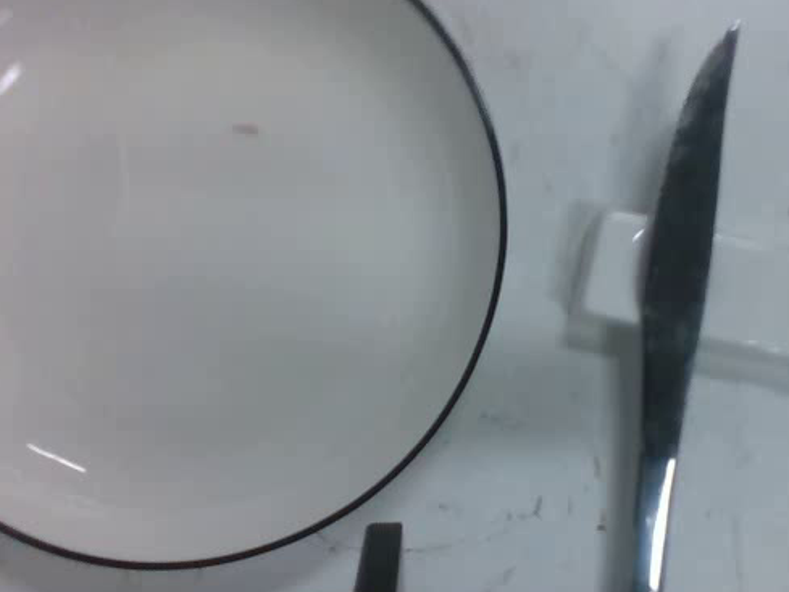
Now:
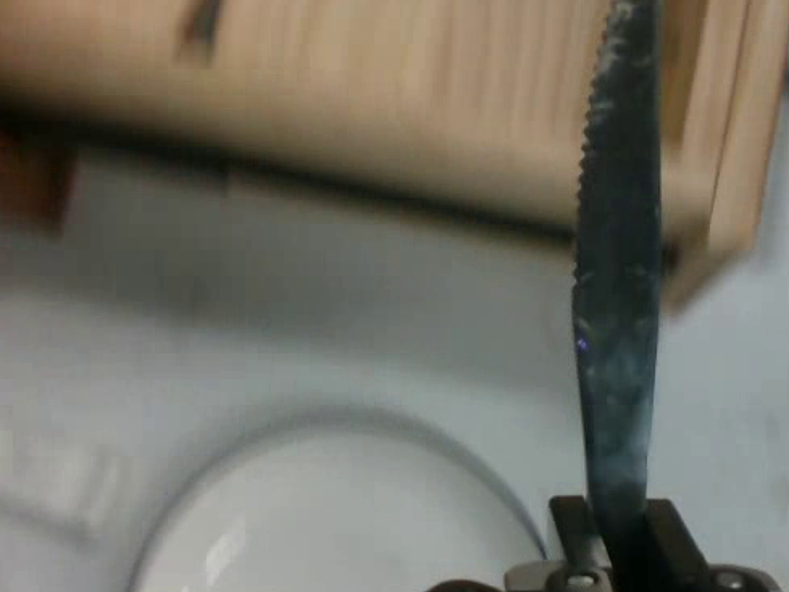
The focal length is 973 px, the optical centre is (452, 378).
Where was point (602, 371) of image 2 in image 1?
moved
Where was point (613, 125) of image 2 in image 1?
moved
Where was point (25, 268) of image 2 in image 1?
out of view
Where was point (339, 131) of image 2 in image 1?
out of view
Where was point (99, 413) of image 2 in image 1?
out of view
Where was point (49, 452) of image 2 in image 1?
out of view
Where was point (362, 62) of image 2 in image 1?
out of view
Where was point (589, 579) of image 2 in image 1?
on the gripper
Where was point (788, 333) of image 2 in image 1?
out of view
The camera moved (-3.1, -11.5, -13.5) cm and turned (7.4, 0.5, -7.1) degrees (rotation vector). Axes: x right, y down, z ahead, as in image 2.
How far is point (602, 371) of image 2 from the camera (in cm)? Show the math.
Match in image 1: it moved, so can't triangulate
Depth by eye ≈ 17.1 cm
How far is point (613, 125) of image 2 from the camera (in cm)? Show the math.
Match in image 1: it moved, so can't triangulate
Depth by eye ≈ 16.9 cm
